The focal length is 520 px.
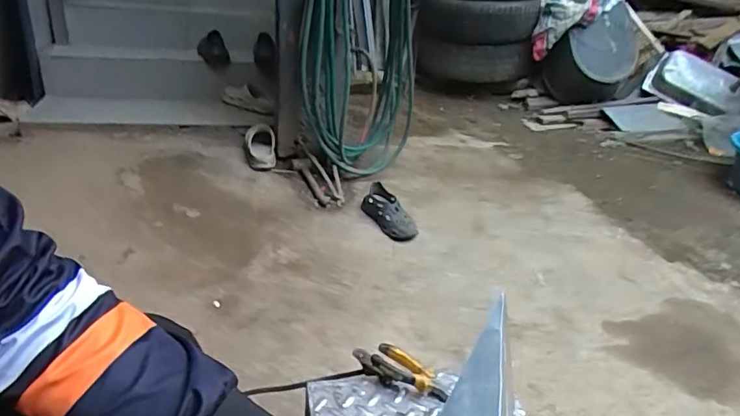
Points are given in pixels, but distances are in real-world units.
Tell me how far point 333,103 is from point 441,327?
3.375ft

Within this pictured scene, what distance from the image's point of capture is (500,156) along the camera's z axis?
2.648 metres

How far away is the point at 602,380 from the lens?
1.223 metres

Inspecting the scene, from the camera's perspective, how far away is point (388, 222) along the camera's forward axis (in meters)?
1.744

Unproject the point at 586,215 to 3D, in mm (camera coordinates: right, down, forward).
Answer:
(863, 30, 2056)

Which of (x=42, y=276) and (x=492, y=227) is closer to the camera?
(x=42, y=276)

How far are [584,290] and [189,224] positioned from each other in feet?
4.093

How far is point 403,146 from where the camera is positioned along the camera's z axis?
243.4cm

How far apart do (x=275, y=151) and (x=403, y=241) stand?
717 mm

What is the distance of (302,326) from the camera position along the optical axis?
130.1 cm

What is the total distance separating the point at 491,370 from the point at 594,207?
1.951 m

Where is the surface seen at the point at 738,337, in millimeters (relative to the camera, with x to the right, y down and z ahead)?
(1009, 355, 1415)

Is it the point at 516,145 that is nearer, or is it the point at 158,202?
the point at 158,202

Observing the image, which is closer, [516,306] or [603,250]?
[516,306]

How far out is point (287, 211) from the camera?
1768 mm

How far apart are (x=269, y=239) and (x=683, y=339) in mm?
1201

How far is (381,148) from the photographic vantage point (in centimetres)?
244.8

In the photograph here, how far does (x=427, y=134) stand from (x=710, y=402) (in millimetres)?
1945

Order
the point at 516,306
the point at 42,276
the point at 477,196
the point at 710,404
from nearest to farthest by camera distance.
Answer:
the point at 42,276, the point at 710,404, the point at 516,306, the point at 477,196

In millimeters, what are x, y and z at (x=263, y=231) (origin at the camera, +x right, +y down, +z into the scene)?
(-342, 76, 1653)

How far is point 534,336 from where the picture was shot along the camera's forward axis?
136.0 centimetres

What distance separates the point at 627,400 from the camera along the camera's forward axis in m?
1.176

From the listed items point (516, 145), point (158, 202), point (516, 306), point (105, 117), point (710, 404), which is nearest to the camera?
point (710, 404)
